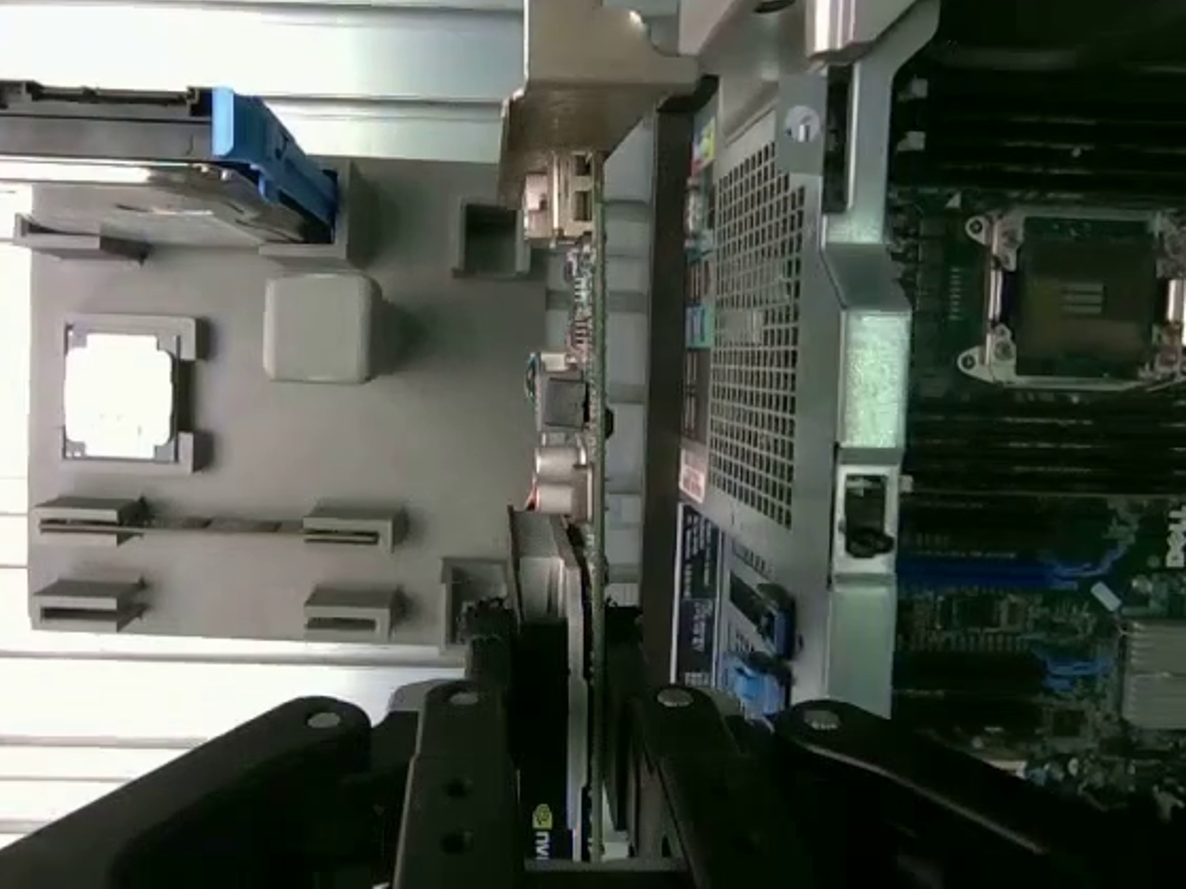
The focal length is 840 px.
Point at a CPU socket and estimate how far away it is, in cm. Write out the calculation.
Position in the image: (1085, 306)
Endpoints: (1069, 387), (1076, 209)
Size in the image = √((1076 − 1069)² + (387 − 209)²) = 178 px
Real size ≈ 7.4 cm
Depth = focal length × real size ÷ size in the image = 840 × 7.4 ÷ 178 = 34.9 cm
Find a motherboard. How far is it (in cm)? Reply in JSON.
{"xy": [1038, 208], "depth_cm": 34.3}
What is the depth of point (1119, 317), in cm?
34.5
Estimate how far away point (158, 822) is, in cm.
8.0
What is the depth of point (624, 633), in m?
0.140
